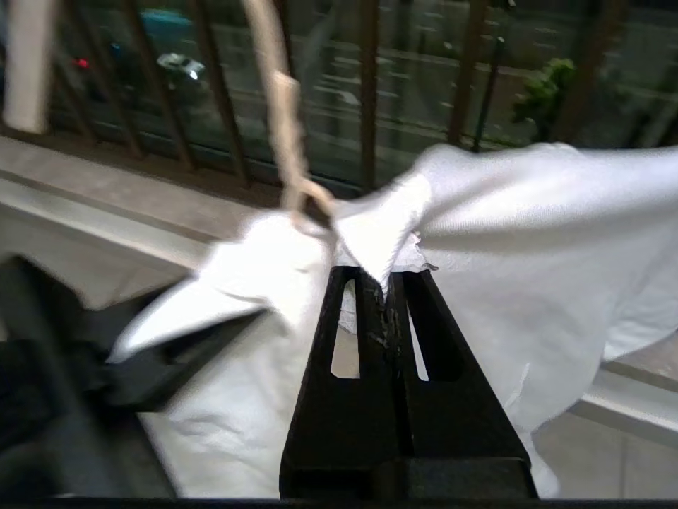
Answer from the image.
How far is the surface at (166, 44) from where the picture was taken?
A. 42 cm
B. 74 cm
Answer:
B
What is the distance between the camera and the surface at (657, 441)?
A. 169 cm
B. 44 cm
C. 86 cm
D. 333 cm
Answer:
C
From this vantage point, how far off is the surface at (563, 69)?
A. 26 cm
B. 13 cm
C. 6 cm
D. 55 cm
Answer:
D
